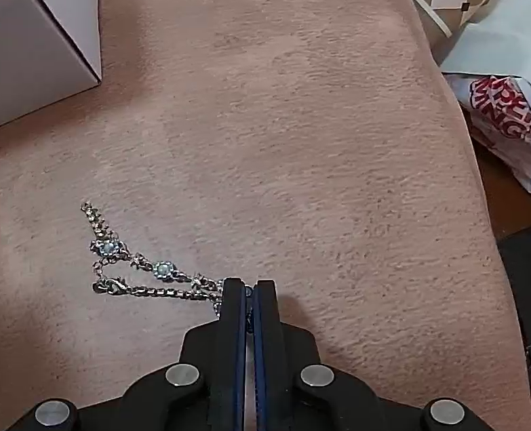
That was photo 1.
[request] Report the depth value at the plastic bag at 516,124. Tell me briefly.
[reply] The plastic bag at 516,124 sits about 44cm away.
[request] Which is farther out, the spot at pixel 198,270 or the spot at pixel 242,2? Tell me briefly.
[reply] The spot at pixel 242,2, I'd say.
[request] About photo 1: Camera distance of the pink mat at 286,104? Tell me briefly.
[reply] Somewhere near 16cm.
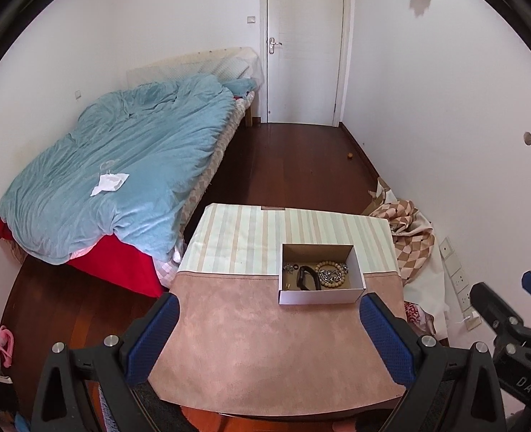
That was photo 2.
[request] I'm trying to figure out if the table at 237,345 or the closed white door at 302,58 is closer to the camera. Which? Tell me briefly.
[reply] Closer: the table
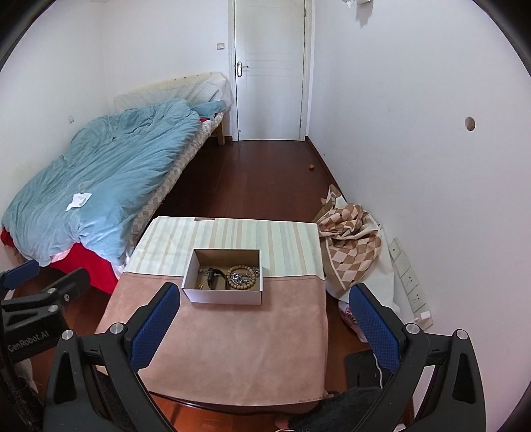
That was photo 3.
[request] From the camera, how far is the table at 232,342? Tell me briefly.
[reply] 39cm from the camera.
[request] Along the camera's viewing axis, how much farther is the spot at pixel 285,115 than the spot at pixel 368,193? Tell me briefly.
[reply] Roughly 119cm.
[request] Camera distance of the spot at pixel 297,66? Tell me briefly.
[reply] Looks like 180cm.
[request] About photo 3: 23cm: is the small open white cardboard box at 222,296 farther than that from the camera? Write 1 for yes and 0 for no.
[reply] 1
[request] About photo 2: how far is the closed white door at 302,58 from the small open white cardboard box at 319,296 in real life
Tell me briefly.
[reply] Looks like 238cm.
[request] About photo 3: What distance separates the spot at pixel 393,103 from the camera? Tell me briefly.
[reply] I'd estimate 69cm.
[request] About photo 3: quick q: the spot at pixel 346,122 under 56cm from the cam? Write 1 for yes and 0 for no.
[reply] 0
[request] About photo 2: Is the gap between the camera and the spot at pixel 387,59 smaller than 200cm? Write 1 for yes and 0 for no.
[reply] 1
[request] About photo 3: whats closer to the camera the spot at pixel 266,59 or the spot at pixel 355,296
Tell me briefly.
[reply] Should be the spot at pixel 355,296.
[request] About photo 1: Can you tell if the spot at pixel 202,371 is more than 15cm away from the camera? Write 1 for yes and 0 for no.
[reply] 0
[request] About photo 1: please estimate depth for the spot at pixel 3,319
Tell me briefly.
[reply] Looks like 14cm.
